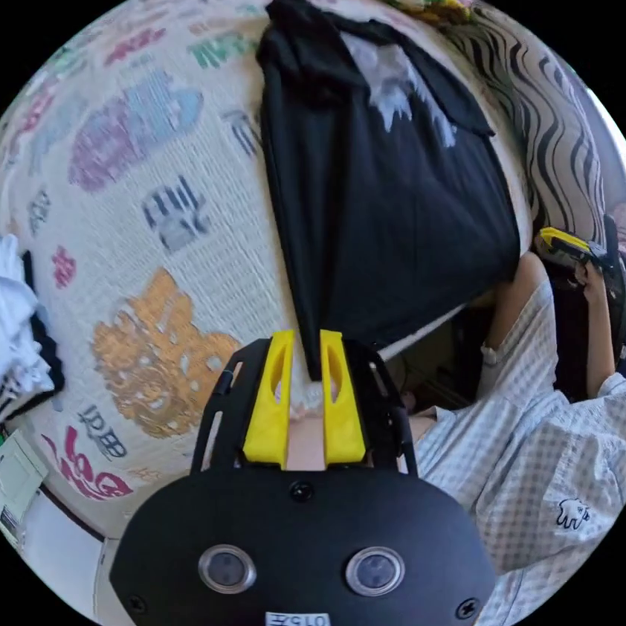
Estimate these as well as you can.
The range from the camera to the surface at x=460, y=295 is 0.295m.
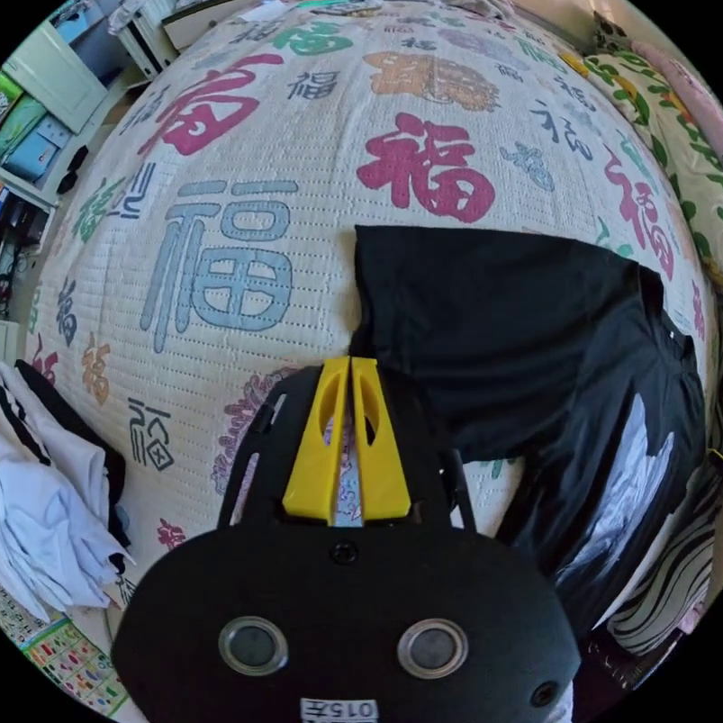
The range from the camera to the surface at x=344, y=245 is 0.168m.
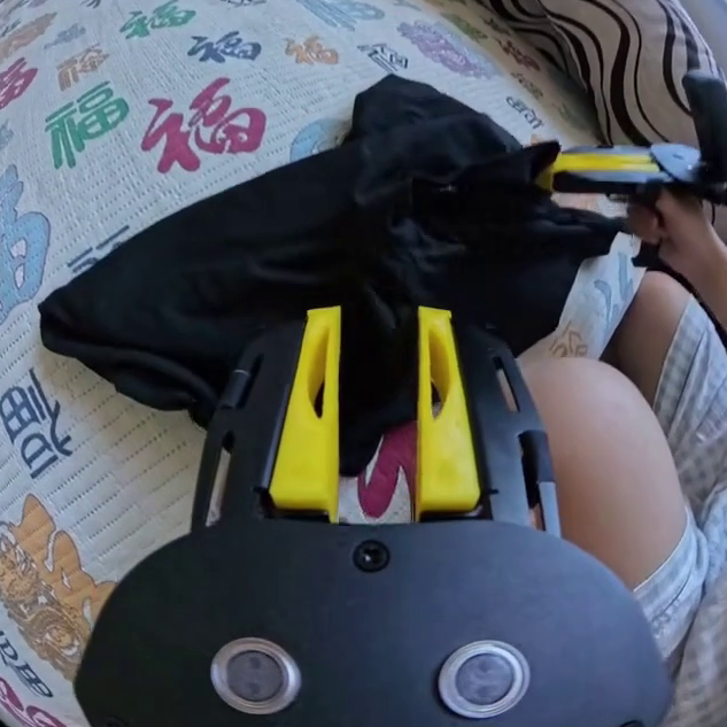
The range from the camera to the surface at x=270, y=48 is 0.225m.
